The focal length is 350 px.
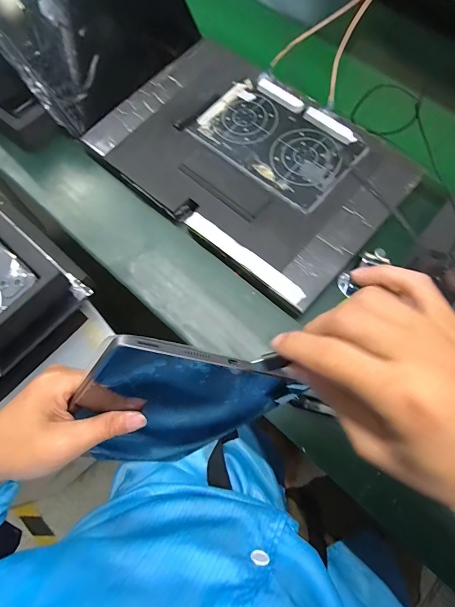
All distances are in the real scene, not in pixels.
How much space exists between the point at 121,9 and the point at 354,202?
0.410 m

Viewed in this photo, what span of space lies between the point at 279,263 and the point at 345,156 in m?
0.171

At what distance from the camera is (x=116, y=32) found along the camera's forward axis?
484 mm

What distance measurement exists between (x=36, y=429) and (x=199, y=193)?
0.317 meters

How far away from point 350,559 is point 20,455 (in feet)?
1.653

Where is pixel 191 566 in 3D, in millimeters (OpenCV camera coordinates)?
(-34, 249, 331)

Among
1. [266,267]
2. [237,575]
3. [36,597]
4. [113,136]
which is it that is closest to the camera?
[36,597]

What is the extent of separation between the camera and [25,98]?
0.483 metres

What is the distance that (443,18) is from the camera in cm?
61.9

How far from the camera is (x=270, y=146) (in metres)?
0.462

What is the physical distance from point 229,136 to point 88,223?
222 mm

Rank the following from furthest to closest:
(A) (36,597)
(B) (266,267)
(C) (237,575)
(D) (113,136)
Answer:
1. (D) (113,136)
2. (B) (266,267)
3. (C) (237,575)
4. (A) (36,597)

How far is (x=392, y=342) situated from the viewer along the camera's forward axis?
17.3cm

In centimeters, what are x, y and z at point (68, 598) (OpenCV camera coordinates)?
(-11.8, 21.9, 25.9)

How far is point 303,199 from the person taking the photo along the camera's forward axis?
1.434ft

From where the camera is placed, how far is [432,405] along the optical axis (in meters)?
0.157

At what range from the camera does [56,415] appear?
266mm

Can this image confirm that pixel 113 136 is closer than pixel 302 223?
No

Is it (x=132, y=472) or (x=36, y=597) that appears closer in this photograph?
(x=36, y=597)

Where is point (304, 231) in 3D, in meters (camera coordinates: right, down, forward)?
(0.094, -0.087, 0.424)

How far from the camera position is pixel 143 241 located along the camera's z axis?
46.7 cm

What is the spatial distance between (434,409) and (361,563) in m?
0.512

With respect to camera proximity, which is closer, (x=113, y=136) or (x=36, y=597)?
(x=36, y=597)
